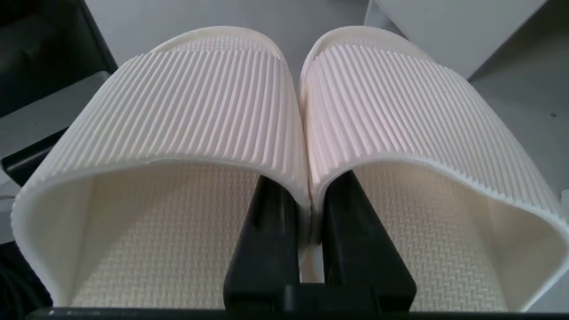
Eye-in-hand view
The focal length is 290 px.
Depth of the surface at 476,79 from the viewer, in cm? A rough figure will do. 60
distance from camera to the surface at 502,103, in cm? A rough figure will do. 57
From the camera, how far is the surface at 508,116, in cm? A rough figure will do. 56
